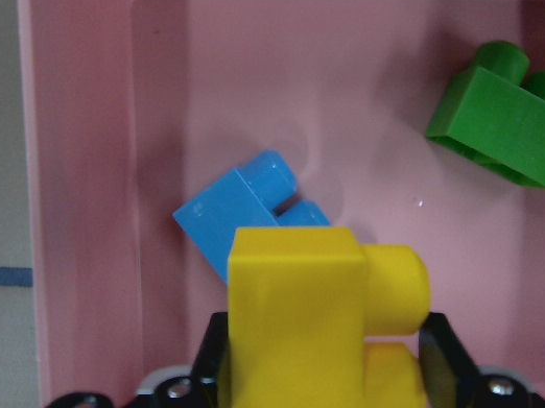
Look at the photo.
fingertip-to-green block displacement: right 100 mm, up 61 mm and forward 92 mm
